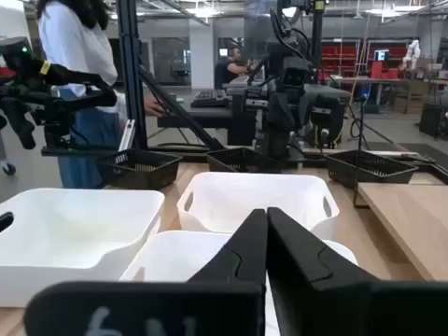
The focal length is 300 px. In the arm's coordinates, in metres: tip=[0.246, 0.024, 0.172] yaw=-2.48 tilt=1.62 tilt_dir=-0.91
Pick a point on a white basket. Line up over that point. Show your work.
White basket: pixel (74, 238)
Where the gripper would land: below the picture
Offset right in the picture ≈ -0.254 m
Offset up in the picture ≈ 0.300 m
Picture right, in the arm's axes = (cos(yaw), sin(yaw)) = (cos(-2.48), sin(-2.48)) = (-0.789, -0.614)
Picture up, in the arm's axes = (-sin(yaw), cos(yaw)) = (0.614, -0.789)
Move = offset right * picture right + offset up * picture up = -0.254 * (-0.789, -0.614) + 0.300 * (0.614, -0.789) = (0.385, -0.081) m
Target = tip + move = (0.246, 0.024) + (0.385, -0.081) = (0.631, -0.057) m
Length of the move = sqrt(0.385^2 + (-0.081)^2) = 0.393 m
Lined up before the move (within 0.02 m)? 0.393 >= 0.02, so no
